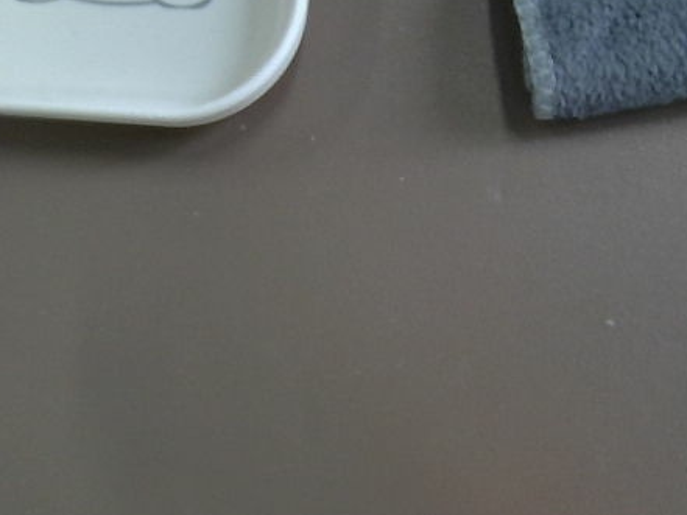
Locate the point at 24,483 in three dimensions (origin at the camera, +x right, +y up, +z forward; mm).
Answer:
(-87, -62, 201)

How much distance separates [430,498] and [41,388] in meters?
0.111

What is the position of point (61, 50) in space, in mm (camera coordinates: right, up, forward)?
(-80, 59, 217)

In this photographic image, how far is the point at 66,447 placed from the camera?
20.0 cm

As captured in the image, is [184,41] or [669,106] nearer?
[669,106]

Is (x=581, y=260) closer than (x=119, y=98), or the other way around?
(x=581, y=260)

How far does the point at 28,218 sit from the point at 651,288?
17.2cm

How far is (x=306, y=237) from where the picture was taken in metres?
0.198

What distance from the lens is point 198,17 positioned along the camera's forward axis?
0.694 feet

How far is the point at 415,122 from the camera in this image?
0.198 m

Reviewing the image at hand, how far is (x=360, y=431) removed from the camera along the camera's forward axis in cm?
18.7

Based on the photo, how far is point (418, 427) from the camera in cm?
18.4

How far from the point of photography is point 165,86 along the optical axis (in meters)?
0.209

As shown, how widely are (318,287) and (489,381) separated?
0.052 metres

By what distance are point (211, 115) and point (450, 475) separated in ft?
0.375

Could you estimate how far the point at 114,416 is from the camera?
199 mm

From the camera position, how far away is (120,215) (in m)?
0.208

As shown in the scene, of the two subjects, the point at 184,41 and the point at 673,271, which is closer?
the point at 673,271

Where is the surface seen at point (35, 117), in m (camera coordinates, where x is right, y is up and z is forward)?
(-0.088, 0.040, 0.218)

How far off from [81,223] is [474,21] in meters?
0.123

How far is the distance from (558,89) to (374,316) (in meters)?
0.075
